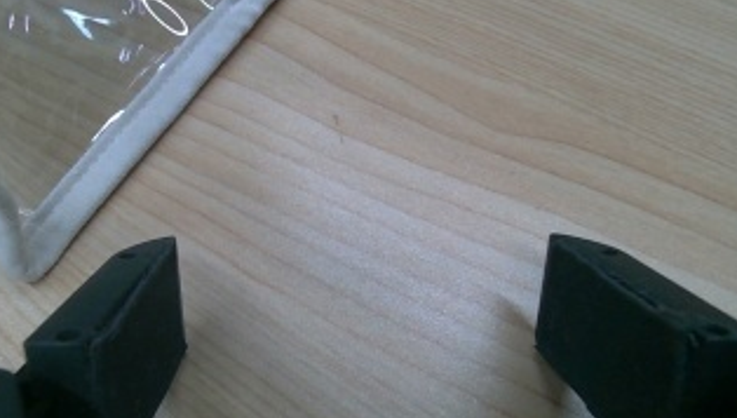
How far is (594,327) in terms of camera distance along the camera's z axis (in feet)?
0.26

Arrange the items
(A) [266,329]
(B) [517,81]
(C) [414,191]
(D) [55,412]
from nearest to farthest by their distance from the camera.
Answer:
(D) [55,412], (A) [266,329], (C) [414,191], (B) [517,81]

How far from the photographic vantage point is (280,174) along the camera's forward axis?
0.13 m

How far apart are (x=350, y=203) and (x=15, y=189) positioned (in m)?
0.08

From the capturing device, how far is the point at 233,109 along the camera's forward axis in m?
0.14

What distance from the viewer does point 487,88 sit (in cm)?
14.8

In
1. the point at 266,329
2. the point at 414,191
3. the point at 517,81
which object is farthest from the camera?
the point at 517,81

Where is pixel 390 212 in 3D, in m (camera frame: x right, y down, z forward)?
(0.005, 0.001, 0.125)

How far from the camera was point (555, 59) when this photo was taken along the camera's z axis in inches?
6.15

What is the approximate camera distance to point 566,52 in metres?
0.16

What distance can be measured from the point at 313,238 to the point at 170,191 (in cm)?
3.8

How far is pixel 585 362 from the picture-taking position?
8.3 cm

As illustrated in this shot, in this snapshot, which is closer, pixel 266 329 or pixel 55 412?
pixel 55 412

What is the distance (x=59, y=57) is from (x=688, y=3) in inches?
7.61

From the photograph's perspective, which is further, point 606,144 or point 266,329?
point 606,144

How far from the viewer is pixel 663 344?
6.7 centimetres

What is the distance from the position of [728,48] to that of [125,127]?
175mm

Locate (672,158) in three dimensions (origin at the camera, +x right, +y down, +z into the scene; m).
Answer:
(0.078, -0.013, 0.141)

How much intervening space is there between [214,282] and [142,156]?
40 mm

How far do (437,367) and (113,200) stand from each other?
3.36 inches

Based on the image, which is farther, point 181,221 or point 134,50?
point 134,50

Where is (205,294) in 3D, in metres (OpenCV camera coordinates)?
(-0.036, 0.019, 0.110)

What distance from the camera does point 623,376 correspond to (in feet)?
0.24
